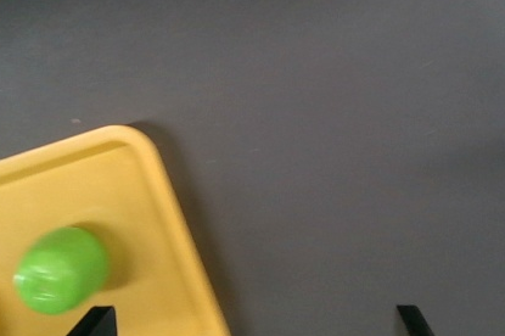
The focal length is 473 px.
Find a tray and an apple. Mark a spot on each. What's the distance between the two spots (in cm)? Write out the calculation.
Tray: pixel (195, 276), depth ≈ 44.4 cm
Apple: pixel (62, 268), depth ≈ 40.1 cm
Offset across the image ≈ 10.8 cm
Depth offset = 44.4 − 40.1 = 4.3 cm
Straight-line distance = √(offset across the image² + depth offset²) = √(10.8² + 4.3²) = 11.6 cm
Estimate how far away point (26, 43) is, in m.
0.43
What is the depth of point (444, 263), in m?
0.47
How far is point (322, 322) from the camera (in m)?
0.48
